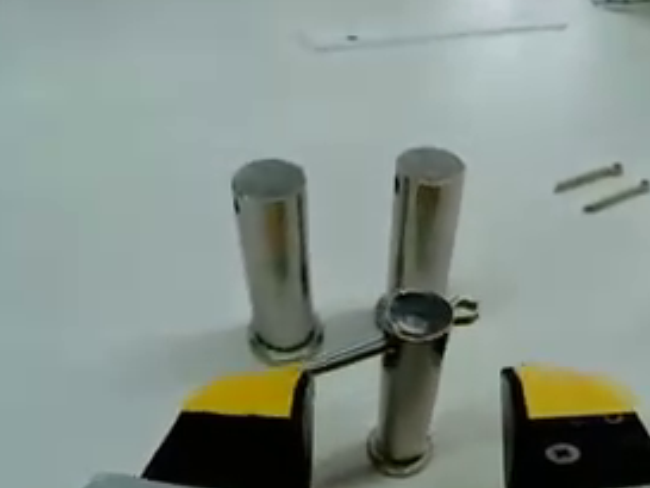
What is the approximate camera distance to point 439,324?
0.10m

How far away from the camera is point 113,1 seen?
540 mm

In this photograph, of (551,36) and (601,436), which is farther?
(551,36)

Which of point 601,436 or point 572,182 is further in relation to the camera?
point 572,182

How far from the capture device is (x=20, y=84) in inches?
13.56

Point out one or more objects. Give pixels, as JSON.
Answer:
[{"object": "cotter pin", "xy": [344, 351]}]

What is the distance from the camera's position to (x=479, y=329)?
0.17 meters

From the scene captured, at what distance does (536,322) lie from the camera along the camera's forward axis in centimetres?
17.3

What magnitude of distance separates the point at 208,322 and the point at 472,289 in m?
0.10

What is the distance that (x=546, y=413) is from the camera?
87 mm

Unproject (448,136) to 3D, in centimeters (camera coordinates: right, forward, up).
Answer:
(7.1, 27.8, 6.1)

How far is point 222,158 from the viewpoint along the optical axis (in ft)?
0.86

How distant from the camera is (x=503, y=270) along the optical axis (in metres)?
0.19

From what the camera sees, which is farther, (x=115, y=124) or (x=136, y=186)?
(x=115, y=124)

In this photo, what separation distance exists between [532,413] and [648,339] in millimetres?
108

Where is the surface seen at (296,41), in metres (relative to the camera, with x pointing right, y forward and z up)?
(-0.027, 0.406, 0.170)

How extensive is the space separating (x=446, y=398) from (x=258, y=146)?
0.562ft

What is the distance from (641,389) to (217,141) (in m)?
0.24
